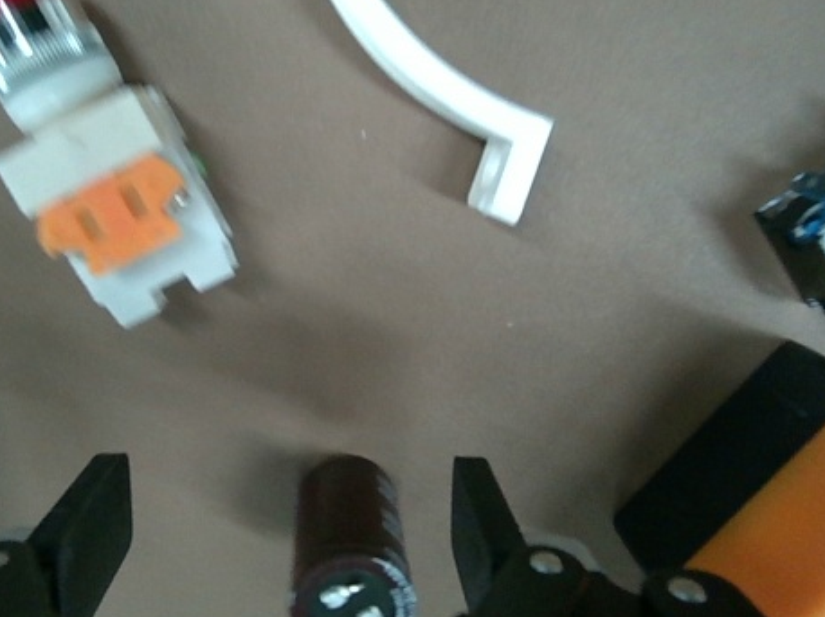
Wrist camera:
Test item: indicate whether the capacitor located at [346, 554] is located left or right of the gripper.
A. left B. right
B. right
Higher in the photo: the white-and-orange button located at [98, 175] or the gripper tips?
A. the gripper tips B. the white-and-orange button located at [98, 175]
B. the white-and-orange button located at [98, 175]
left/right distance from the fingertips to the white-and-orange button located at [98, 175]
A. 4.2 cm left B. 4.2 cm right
A. 4.2 cm left
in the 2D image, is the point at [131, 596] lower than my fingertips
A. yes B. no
A. yes
